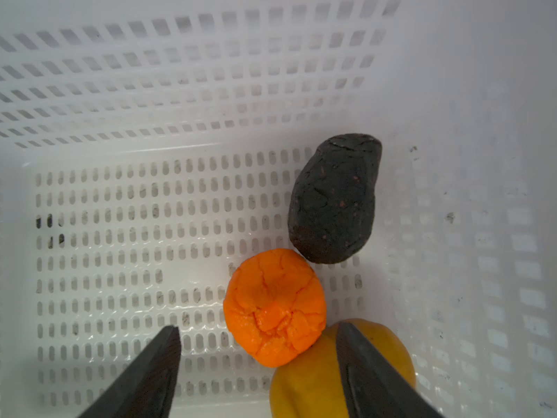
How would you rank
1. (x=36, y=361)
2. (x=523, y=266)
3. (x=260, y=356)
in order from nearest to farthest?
(x=523, y=266) → (x=260, y=356) → (x=36, y=361)

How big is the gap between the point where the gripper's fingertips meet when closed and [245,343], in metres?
0.049

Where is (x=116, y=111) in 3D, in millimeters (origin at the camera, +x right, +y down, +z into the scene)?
(-107, -60, 142)

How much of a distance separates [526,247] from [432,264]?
47 millimetres

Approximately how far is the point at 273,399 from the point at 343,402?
0.042 meters

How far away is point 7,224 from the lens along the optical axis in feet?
0.531

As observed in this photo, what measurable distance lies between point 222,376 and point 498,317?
6.82 inches

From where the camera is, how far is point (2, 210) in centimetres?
15.9

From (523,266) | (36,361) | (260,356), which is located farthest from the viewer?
(36,361)

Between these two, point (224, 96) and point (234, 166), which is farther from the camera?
point (234, 166)

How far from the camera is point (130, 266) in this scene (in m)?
0.177

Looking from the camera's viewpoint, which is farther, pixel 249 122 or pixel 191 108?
pixel 249 122

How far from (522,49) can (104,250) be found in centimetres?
26.6

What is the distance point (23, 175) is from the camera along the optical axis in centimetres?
17.1

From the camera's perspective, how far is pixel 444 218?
0.141 meters

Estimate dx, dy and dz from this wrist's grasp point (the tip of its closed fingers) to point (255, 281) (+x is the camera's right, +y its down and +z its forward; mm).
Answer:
(-4, -9, 41)

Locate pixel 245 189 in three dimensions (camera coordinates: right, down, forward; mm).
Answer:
(-28, -15, 188)

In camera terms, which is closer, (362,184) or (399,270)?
(362,184)

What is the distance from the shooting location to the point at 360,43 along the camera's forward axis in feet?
0.414

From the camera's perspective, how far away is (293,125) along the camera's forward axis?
0.183 metres

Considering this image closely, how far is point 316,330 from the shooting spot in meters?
0.142

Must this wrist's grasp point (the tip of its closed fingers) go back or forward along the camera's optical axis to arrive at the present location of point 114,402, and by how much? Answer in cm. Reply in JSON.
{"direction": "back", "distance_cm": 3.8}

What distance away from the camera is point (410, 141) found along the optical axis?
0.519 feet

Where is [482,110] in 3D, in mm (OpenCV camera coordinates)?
(95, -44, 120)

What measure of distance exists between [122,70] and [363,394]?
0.562 feet

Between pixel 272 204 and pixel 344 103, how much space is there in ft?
0.282

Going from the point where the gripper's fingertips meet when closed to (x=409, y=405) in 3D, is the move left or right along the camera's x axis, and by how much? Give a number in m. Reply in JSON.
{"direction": "right", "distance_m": 0.042}
